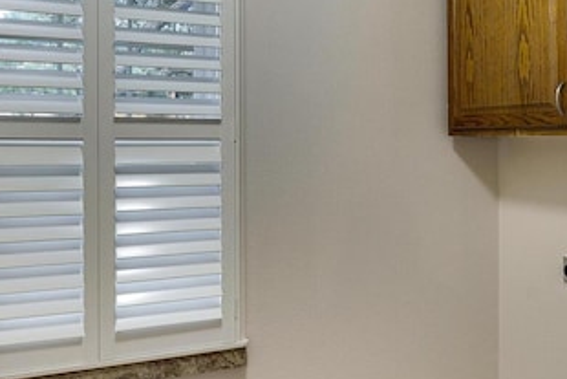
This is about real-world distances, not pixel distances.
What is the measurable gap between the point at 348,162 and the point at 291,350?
76cm

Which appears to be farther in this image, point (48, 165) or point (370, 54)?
point (370, 54)

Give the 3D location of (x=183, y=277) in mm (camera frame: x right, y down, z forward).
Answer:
(-349, 296, 1816)

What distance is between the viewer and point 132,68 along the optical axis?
1709 mm

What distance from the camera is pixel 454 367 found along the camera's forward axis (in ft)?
7.74

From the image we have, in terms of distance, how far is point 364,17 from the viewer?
6.73 ft

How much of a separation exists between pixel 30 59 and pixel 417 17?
59.8 inches

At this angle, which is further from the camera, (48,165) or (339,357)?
(339,357)

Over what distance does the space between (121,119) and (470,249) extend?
159 centimetres

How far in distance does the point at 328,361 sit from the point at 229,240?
66 centimetres

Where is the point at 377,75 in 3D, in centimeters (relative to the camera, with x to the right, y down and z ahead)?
(38, -47, 209)

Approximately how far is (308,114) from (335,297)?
28.7 inches

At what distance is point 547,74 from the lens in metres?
1.73

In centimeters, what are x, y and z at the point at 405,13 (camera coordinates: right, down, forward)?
(51, -74, 212)

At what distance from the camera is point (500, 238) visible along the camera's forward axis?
240 centimetres

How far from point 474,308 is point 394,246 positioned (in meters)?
0.51

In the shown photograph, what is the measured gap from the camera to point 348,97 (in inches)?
80.7

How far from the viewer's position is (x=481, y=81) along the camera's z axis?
2.01 m

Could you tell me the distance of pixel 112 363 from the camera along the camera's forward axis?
1.75 metres

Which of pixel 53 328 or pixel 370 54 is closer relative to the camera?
pixel 53 328

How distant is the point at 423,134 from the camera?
7.23 ft
